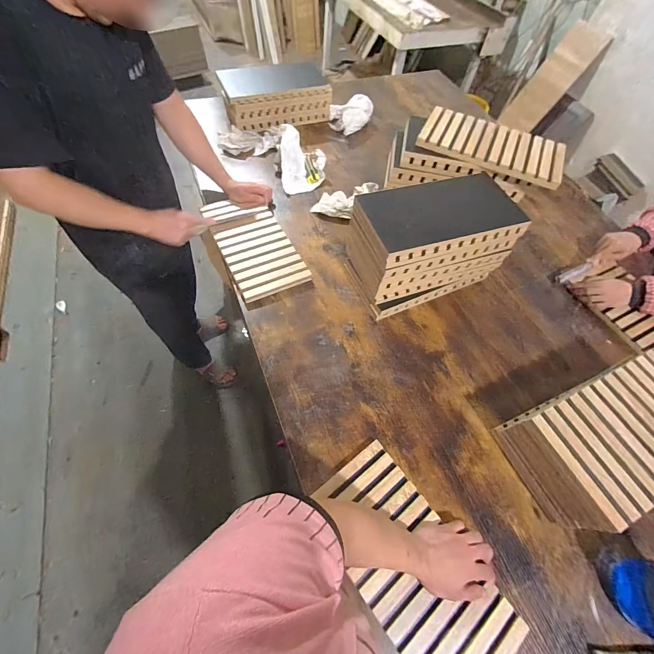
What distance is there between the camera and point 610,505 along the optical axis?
488 mm

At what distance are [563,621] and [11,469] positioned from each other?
172.9cm

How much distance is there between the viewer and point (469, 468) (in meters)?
0.645

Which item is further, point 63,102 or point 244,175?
point 244,175

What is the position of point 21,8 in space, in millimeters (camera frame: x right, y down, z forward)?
(-519, -542, 541)

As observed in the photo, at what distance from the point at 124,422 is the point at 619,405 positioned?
179.3 cm

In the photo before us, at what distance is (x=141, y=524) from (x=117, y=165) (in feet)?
4.490

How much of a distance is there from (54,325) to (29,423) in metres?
0.587

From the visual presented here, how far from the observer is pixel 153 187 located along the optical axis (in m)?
0.853

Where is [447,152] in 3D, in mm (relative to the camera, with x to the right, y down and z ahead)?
(311, -451, 821)

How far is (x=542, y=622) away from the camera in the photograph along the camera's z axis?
527mm

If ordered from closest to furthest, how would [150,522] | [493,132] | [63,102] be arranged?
[63,102] → [493,132] → [150,522]

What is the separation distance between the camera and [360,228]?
73.4 cm

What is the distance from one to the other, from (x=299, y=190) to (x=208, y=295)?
920 mm

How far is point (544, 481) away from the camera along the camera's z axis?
58.5cm

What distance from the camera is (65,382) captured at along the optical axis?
163.2cm

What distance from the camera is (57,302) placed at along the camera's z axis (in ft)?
5.822

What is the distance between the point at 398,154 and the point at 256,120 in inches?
22.79

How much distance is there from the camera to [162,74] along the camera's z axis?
0.823 m

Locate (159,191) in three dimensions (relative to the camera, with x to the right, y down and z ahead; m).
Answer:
(-0.461, -0.375, 0.877)

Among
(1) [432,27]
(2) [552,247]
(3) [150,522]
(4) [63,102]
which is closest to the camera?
(4) [63,102]

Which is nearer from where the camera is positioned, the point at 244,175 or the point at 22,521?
the point at 244,175

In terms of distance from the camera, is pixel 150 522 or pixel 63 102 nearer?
pixel 63 102
